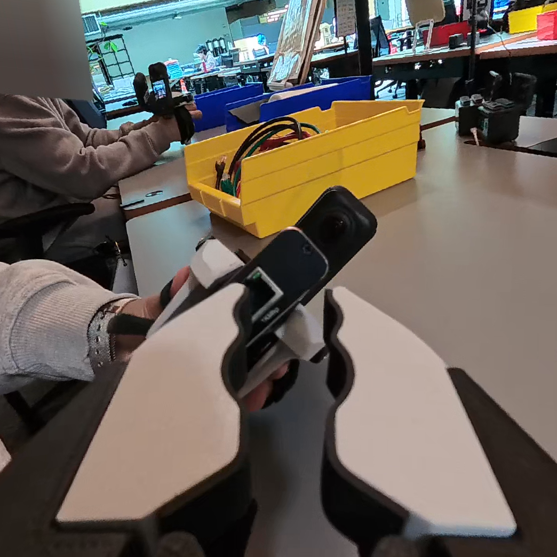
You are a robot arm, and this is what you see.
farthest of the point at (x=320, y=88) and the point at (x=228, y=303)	The point at (x=320, y=88).
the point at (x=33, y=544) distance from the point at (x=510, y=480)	7.3 cm.
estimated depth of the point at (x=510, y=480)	6.7 cm.
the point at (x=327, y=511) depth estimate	7.6 cm.
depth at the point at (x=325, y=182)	56.6 cm.
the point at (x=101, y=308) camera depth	31.1 cm.
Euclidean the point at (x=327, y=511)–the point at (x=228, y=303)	5.9 cm.
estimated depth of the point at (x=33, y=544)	5.8 cm.
